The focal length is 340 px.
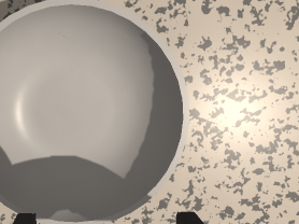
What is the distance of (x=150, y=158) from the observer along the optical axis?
181 millimetres

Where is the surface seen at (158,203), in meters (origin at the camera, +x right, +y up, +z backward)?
(0.005, -0.055, -0.205)

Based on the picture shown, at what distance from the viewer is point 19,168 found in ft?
0.565

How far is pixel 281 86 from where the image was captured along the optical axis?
0.208 m

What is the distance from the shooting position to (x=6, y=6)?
0.564 feet

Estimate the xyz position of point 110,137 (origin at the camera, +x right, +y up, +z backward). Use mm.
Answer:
(-23, -14, -189)

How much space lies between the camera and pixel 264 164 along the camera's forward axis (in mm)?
214

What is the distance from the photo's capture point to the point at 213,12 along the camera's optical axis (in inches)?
7.65

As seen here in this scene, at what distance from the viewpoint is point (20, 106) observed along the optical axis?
0.578 ft

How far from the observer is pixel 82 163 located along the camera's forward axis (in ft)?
0.616

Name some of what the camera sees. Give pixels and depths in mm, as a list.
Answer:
- bowl (73, 112): 183 mm
